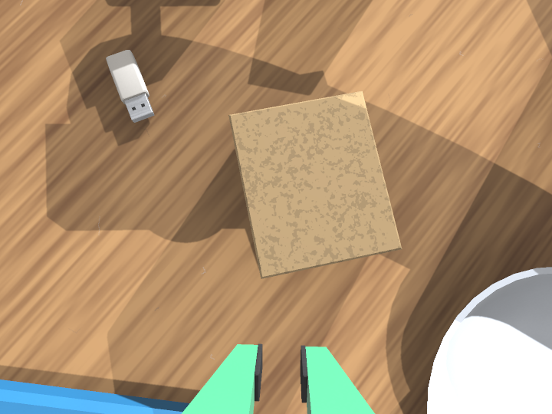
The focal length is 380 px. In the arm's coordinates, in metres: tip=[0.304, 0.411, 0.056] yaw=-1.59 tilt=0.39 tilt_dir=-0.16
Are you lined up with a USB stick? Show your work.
USB stick: pixel (130, 84)
Spot straight below the gripper: (273, 319)
Gap right in the image ≈ -0.082 m
Gap up in the image ≈ 0.124 m
Image right, in the arm's axes = (cos(yaw), sin(yaw)) = (cos(-1.59), sin(-1.59)) = (-0.019, -1.000)
Image up, in the arm's axes = (-sin(yaw), cos(yaw)) = (1.000, -0.019)
Move = gap right × image right + gap up × image up = -0.082 × (-0.019, -1.000) + 0.124 × (1.000, -0.019) = (0.126, 0.080) m
Goal = tip + move = (0.304, 0.411) + (0.126, 0.080) = (0.430, 0.491) m
Length of the move = √(0.126² + 0.080²) = 0.149 m
Lined up (within 0.02 m)? 0.149 ≥ 0.02, so no
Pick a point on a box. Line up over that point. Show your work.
Box: pixel (313, 184)
Spot straight below the gripper: (273, 319)
Gap right in the image ≈ 0.014 m
Gap up in the image ≈ 0.063 m
Image right, in the arm's axes = (cos(yaw), sin(yaw)) = (cos(-1.59), sin(-1.59)) = (-0.019, -1.000)
Image up, in the arm's axes = (-sin(yaw), cos(yaw)) = (1.000, -0.019)
Move = gap right × image right + gap up × image up = 0.014 × (-0.019, -1.000) + 0.063 × (1.000, -0.019) = (0.063, -0.015) m
Goal = tip + move = (0.304, 0.411) + (0.063, -0.015) = (0.367, 0.396) m
Length of the move = √(0.063² + (-0.015)²) = 0.065 m
Lined up before the move (within 0.02 m)? 0.065 ≥ 0.02, so no
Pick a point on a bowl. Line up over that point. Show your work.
Bowl: pixel (498, 351)
Spot straight below the gripper: (273, 319)
Gap right in the image ≈ 0.118 m
Gap up in the image ≈ -0.013 m
Image right, in the arm's axes = (cos(yaw), sin(yaw)) = (cos(-1.59), sin(-1.59)) = (-0.019, -1.000)
Image up, in the arm's axes = (-sin(yaw), cos(yaw)) = (1.000, -0.019)
Move = gap right × image right + gap up × image up = 0.118 × (-0.019, -1.000) + (-0.013) × (1.000, -0.019) = (-0.015, -0.118) m
Goal = tip + move = (0.304, 0.411) + (-0.015, -0.118) = (0.289, 0.293) m
Length of the move = √((-0.015)² + (-0.118)²) = 0.119 m
Lined up before the move (within 0.02 m)? 0.119 ≥ 0.02, so no
